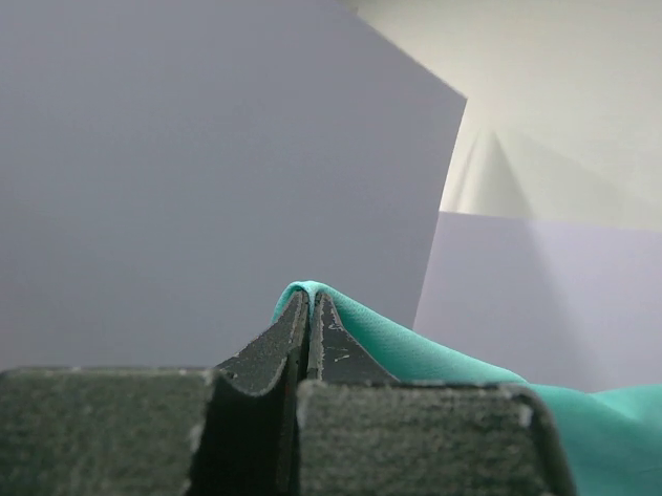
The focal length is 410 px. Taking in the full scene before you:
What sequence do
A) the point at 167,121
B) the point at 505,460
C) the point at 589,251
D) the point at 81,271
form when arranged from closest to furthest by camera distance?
1. the point at 505,460
2. the point at 81,271
3. the point at 167,121
4. the point at 589,251

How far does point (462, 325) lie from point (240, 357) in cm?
104.0

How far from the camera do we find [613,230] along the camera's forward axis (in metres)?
0.836

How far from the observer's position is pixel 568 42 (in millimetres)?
1055

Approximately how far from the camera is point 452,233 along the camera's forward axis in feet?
3.707

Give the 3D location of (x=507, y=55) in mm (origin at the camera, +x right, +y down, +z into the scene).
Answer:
(507, -556, 1177)

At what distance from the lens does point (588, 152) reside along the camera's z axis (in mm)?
963

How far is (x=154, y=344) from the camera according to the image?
757mm

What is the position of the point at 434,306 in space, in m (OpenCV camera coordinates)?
(0.284, 0.161, 1.121)

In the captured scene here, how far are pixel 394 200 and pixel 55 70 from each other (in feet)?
2.440

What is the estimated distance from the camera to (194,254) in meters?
0.780

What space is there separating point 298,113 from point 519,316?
0.675 m

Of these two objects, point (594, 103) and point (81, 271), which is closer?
point (81, 271)

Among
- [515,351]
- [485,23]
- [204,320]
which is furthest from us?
[485,23]

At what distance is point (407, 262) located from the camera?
1112 mm

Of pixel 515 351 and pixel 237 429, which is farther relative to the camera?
pixel 515 351

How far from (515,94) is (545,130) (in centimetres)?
15.3

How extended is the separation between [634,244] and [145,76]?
966 mm

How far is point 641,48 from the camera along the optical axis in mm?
931

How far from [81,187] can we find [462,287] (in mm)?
877

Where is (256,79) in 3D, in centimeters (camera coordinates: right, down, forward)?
(-14.6, -33.1, 80.6)

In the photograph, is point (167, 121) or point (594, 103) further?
point (594, 103)

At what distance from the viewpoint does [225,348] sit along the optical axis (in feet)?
2.752
